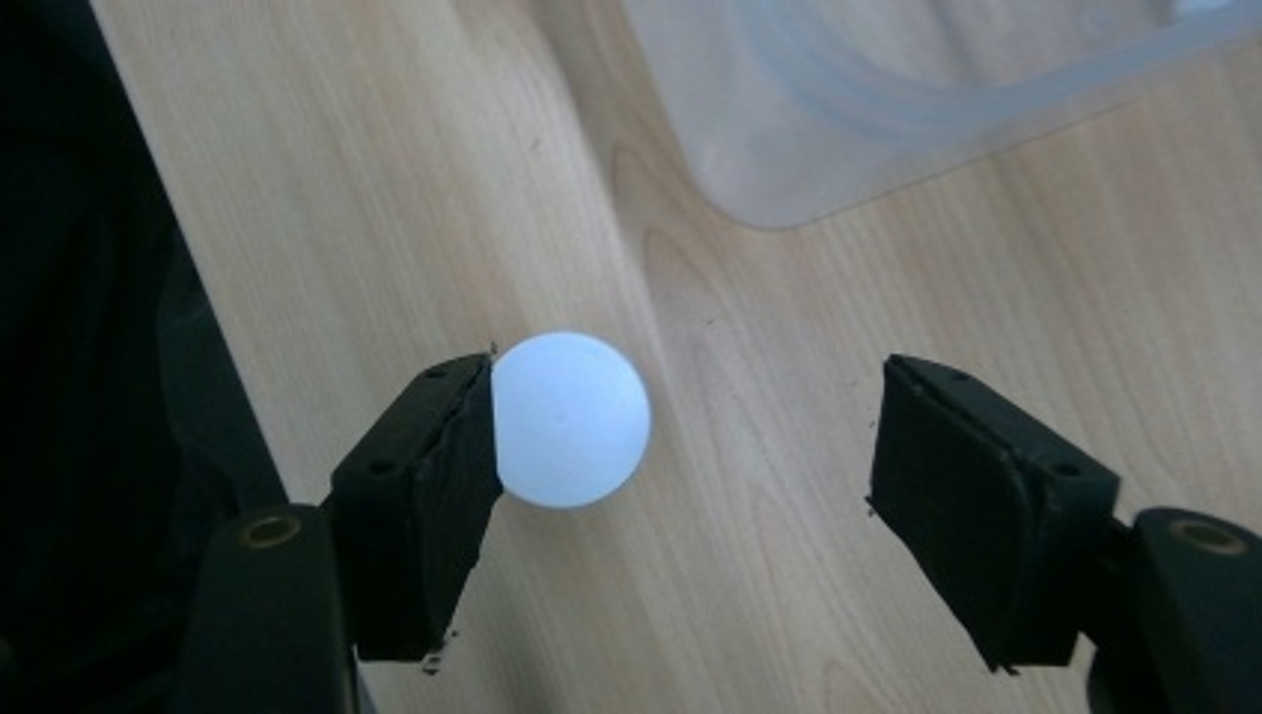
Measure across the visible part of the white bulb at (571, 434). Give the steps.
Actual size ≈ 4.0 cm
Edges: (571, 331), (571, 507)
Size in the image = 507 - 331 = 176 px
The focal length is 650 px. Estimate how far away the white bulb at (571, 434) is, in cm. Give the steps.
Distance from the camera = focal length × actual size / size in the image = 650 × 4.0 / 176 = 14.8 cm
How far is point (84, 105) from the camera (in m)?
0.25
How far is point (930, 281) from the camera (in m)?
0.21
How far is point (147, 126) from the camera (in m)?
0.20
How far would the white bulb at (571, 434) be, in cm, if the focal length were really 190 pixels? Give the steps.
Distance from the camera = focal length × actual size / size in the image = 190 × 4.0 / 176 = 4.3 cm
